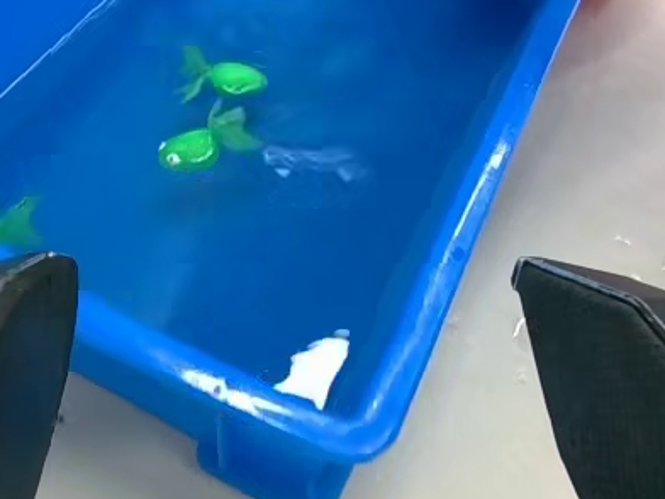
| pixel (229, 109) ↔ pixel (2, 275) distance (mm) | 197 |
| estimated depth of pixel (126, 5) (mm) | 278 |
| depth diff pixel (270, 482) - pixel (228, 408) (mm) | 49 |
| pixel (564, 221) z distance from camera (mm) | 282 |
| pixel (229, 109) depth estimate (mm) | 262 |
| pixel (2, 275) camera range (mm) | 73 |
